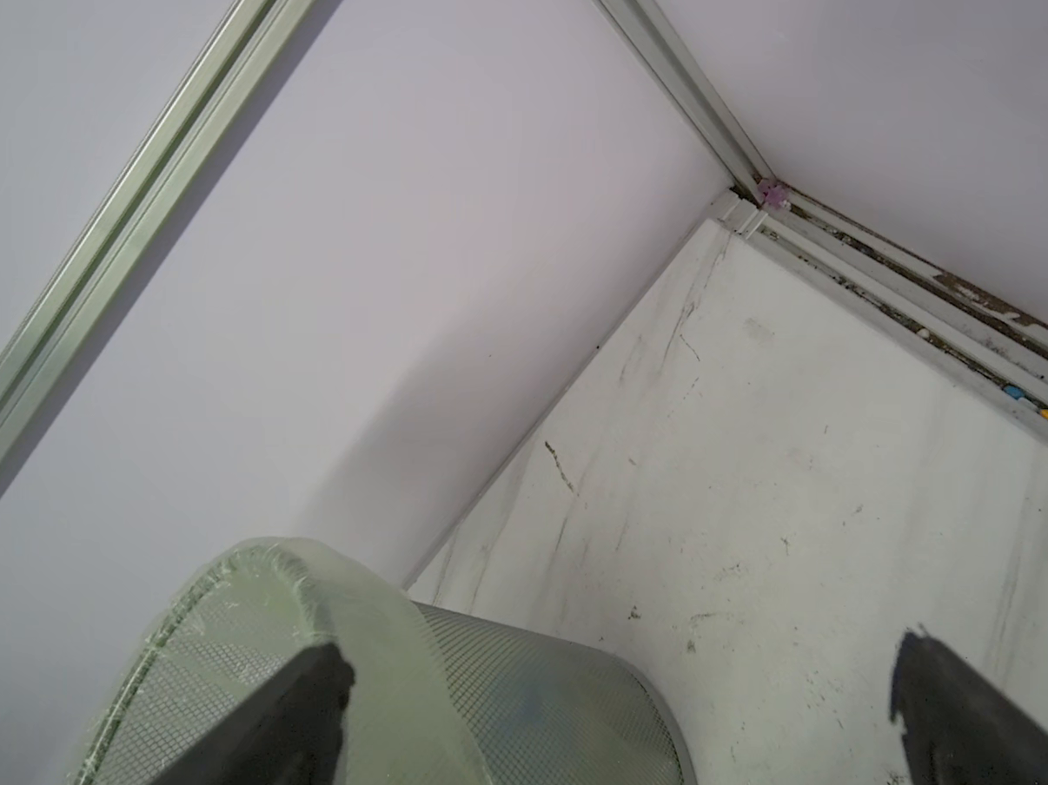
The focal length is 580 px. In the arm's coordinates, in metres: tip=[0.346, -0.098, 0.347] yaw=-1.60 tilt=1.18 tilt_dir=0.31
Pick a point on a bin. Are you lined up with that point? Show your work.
Bin: at (511, 736)
Going straight down, the gripper lands at: (1004, 741)
Offset right in the image ≈ -0.183 m
Offset up in the image ≈ -0.001 m
Image right, in the arm's axes = (cos(yaw), sin(yaw)) = (cos(-1.60), sin(-1.60)) = (-0.029, -1.000)
Image up, in the arm's axes = (-sin(yaw), cos(yaw)) = (1.000, -0.029)
Move = offset right × image right + offset up × image up = -0.183 × (-0.029, -1.000) + (-0.001) × (1.000, -0.029) = (0.004, 0.183) m
Target = tip + move = (0.346, -0.098) + (0.004, 0.183) = (0.350, 0.085) m
Length of the move = √(0.004² + 0.183²) = 0.183 m
Lined up (within 0.02 m)? 0.183 ≥ 0.02, so no
